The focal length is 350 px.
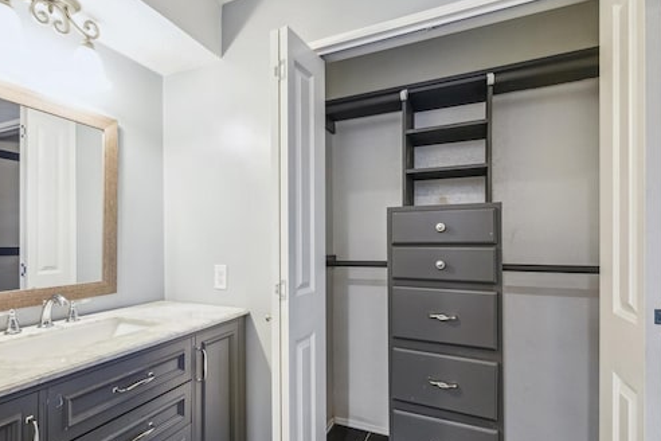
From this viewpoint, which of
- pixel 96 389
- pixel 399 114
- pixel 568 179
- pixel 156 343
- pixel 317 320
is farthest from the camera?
pixel 399 114

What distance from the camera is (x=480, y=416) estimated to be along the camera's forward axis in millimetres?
1471

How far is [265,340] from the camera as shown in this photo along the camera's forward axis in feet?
5.69

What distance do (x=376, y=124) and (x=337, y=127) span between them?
261mm

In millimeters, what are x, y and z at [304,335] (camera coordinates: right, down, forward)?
(-116, 488, 1451)

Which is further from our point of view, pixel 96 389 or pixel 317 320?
pixel 317 320

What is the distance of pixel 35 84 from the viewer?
4.73ft

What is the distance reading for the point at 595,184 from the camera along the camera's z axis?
184 centimetres

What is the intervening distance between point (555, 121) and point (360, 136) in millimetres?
1045

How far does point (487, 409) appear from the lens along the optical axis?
1462 mm

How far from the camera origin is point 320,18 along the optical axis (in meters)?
1.66

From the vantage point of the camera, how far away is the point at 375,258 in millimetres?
2243

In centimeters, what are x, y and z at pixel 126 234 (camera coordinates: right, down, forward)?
(-109, 8, 180)

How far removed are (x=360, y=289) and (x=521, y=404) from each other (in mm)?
1057

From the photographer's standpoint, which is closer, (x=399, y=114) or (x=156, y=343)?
(x=156, y=343)

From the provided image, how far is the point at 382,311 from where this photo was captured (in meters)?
2.21

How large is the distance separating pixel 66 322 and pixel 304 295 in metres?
1.04

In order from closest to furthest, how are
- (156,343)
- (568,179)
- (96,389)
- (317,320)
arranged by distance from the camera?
1. (96,389)
2. (156,343)
3. (317,320)
4. (568,179)

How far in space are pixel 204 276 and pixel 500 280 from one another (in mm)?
1452

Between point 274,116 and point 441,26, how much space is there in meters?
0.77

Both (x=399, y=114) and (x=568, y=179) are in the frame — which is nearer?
(x=568, y=179)

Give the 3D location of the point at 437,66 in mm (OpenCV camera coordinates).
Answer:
(602, -875, 2109)

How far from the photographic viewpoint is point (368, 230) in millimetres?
2270
